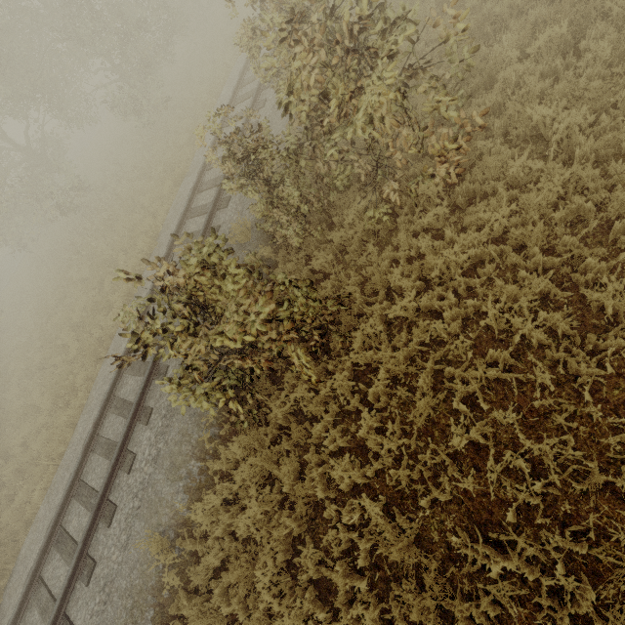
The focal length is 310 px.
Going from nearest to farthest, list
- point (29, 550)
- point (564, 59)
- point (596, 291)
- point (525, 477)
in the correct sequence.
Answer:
1. point (525, 477)
2. point (596, 291)
3. point (564, 59)
4. point (29, 550)

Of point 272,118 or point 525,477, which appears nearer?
point 525,477

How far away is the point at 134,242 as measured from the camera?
43.2 feet

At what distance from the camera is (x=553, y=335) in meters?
4.40

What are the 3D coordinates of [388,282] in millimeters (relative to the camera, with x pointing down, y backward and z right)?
(-564, -5918, 1433)

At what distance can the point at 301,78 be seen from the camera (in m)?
4.73

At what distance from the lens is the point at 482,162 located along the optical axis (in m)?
5.52

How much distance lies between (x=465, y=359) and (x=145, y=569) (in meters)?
7.06

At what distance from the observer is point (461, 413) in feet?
15.2

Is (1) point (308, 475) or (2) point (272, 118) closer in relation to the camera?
(1) point (308, 475)

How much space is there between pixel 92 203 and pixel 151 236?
28.9ft

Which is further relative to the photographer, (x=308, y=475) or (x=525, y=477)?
(x=308, y=475)

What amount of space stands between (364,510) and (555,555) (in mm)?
2346

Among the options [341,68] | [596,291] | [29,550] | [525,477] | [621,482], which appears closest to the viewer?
[621,482]

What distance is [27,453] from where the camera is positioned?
34.1ft

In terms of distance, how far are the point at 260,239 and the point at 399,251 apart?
3.76 m

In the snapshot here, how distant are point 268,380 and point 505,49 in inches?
330

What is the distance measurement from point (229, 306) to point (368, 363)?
272 centimetres

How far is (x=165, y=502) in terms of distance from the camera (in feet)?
20.7

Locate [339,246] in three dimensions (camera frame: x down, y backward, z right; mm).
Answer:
(-1485, -7039, 605)

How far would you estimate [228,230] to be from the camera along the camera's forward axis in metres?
8.86

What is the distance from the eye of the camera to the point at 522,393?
171 inches

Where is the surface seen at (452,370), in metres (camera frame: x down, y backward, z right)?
(0.86, -4.64, 2.08)
